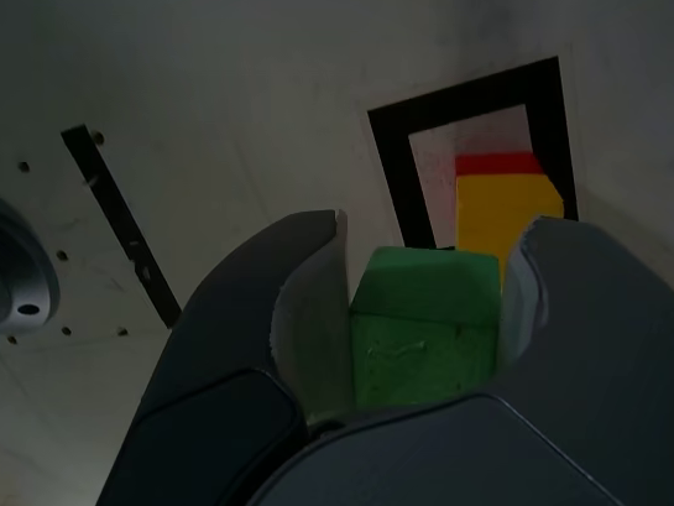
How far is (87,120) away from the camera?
0.30 metres

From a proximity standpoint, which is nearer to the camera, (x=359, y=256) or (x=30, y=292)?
(x=359, y=256)

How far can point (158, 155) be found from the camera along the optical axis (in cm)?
30.1

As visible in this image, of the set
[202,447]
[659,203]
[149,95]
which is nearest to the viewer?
[202,447]

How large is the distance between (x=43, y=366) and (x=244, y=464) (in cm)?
42.6

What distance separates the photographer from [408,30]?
0.24m

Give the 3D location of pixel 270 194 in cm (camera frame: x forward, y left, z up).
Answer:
(29.7, 4.1, 3.5)

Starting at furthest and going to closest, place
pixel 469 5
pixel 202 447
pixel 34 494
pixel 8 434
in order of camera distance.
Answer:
pixel 34 494 > pixel 8 434 > pixel 469 5 > pixel 202 447

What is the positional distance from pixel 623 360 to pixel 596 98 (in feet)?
0.71

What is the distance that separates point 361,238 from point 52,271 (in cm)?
23.5

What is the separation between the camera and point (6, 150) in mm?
322

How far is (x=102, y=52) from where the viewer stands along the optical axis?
28.0 cm

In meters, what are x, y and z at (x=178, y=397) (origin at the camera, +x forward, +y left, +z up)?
(0.071, 0.023, -0.021)

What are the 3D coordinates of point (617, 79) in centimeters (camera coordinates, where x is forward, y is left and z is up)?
(23.3, -13.7, 8.5)

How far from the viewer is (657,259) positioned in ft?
0.87

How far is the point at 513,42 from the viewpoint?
0.772ft

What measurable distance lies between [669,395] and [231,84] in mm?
261

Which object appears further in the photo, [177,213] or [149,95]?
[177,213]

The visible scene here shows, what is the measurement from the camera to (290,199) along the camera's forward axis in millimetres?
296

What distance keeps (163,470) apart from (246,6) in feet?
0.81

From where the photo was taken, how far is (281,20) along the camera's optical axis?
25.3 cm

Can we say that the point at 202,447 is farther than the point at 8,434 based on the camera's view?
No
